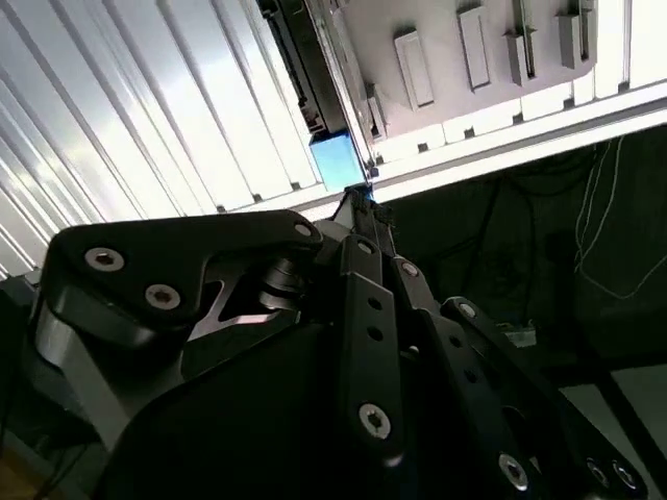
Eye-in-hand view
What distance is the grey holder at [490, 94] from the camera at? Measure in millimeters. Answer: Approx. 319 millimeters
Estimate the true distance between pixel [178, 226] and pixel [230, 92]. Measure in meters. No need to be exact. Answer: Approx. 0.29 meters
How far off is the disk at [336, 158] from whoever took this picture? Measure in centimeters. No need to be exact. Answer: Approx. 20 centimeters
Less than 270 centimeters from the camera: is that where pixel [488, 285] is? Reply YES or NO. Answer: YES
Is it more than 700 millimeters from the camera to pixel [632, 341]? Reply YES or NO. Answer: YES
